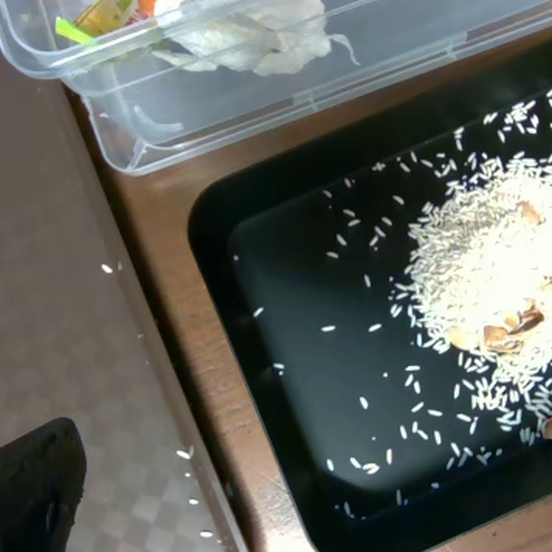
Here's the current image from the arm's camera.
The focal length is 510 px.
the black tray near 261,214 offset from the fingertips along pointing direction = 0.19 meters
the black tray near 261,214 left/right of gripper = left
